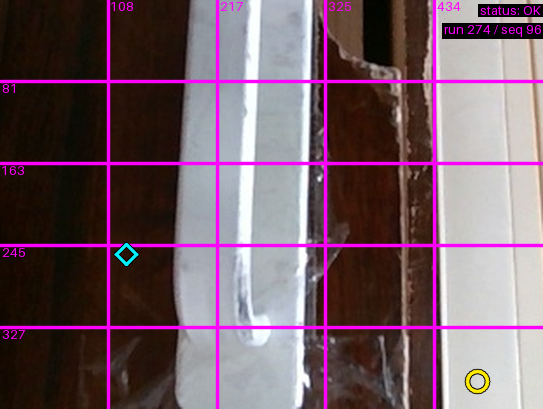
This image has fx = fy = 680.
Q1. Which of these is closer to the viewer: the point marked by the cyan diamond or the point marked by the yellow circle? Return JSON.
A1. {"estimate": "point marked by the cyan diamond"}

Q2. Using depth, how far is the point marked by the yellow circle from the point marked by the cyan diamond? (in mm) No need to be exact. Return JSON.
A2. {"estimate_mm": 155}

